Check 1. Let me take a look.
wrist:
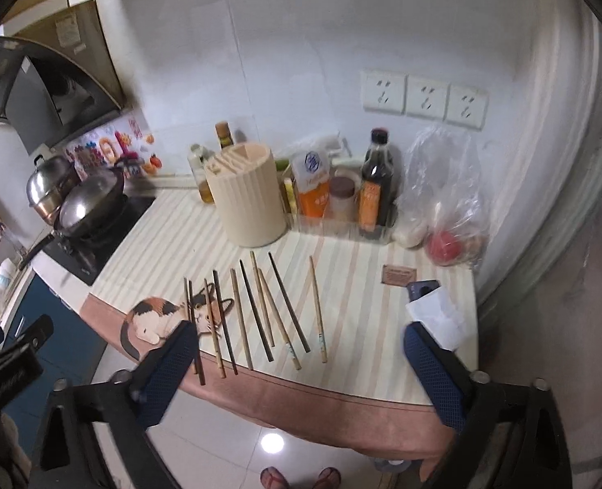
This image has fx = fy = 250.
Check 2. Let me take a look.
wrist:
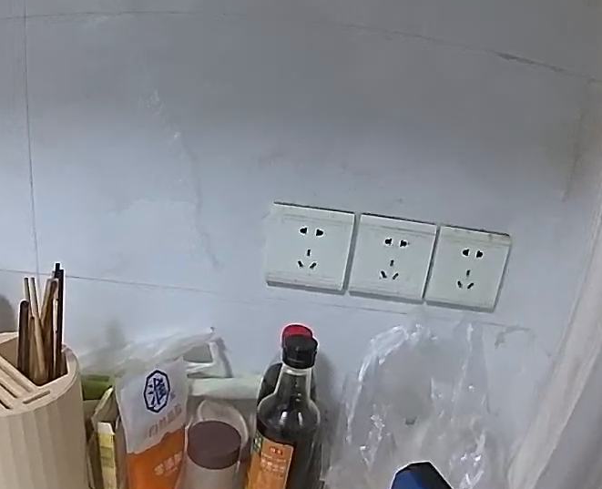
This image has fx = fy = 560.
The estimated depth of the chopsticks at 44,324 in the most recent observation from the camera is 487 millimetres.
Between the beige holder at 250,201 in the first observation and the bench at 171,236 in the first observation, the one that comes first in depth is the beige holder.
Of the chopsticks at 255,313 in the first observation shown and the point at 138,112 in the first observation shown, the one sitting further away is the point at 138,112 in the first observation shown.
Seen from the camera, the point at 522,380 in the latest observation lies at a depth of 647 millimetres.
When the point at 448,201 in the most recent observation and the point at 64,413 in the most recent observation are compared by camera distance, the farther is the point at 448,201 in the most recent observation.
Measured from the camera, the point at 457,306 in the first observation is 421 millimetres away.
